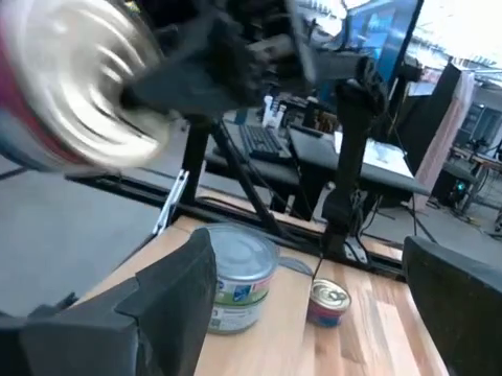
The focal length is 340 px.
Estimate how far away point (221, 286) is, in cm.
28.0
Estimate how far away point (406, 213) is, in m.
4.23
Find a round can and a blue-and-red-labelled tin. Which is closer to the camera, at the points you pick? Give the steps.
Round can: at (232, 318), depth ≈ 29.2 cm
Blue-and-red-labelled tin: at (331, 297), depth ≈ 58.7 cm
Comparison: 29.2 < 58.7
Closer to the camera: round can
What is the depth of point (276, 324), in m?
0.33
